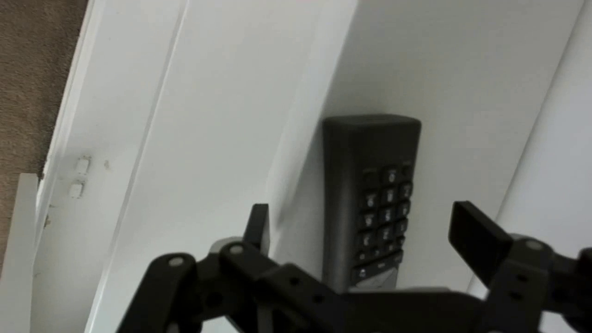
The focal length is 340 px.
* **the remote at <356, 194> distance from viewpoint:** 155 mm
* **the point at <12, 110> camera distance:** 741 mm
* **direct distance the remote at <356, 194>–the point at <258, 166>:** 333 mm
* **sensor-to-point at <372, 106> distance:** 176 mm
* **straight-line distance the point at <170, 108> to the point at <372, 106>:** 285 mm
* **d(the point at <243, 59>, the point at <425, 299>):** 391 mm
* **the point at <258, 166> observed depth:** 478 mm
